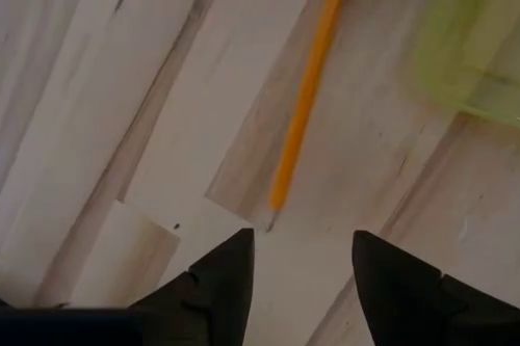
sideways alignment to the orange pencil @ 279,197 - 0.4 inches to the left
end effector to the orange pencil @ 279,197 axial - 2.9 inches
